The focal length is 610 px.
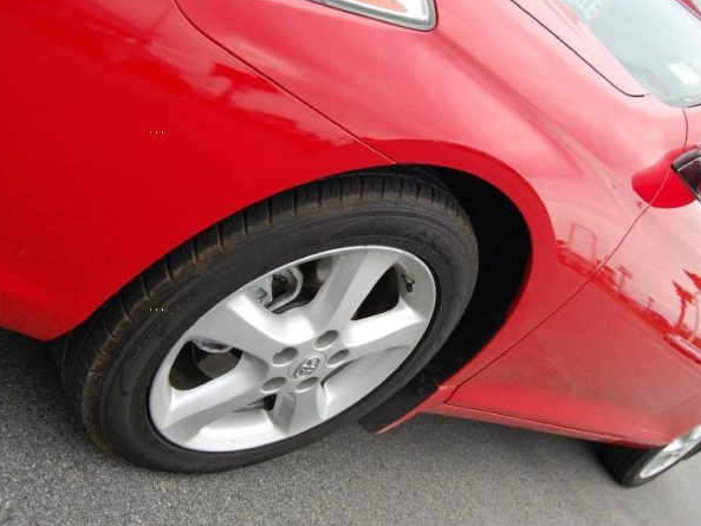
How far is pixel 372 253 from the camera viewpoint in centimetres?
119

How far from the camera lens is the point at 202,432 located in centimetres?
138

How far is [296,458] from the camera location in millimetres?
1714

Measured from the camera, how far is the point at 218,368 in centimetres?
138

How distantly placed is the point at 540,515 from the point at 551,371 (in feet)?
2.85

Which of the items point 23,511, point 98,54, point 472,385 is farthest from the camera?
point 472,385

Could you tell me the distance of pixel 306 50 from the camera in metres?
0.94

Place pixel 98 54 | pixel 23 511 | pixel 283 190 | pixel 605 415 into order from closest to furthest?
1. pixel 98 54
2. pixel 283 190
3. pixel 23 511
4. pixel 605 415

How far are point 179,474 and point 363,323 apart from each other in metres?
0.57

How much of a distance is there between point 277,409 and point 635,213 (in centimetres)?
95

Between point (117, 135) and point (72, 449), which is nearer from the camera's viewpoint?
point (117, 135)

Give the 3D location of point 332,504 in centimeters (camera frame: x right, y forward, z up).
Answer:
(-5, 167, -65)

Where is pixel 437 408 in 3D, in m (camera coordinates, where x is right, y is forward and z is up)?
(0.23, 1.63, -0.39)

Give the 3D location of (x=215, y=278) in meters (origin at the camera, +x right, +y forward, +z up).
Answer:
(-0.23, 1.06, -0.03)

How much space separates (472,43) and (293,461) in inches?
46.4

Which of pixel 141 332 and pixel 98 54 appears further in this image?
pixel 141 332

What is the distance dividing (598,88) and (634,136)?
0.15m

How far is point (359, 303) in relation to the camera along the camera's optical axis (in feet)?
4.15

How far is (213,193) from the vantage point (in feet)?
3.18

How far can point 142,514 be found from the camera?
1.36m

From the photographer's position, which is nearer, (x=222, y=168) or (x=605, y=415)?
(x=222, y=168)

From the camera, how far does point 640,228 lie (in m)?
1.41

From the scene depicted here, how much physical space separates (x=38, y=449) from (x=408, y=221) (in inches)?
36.1
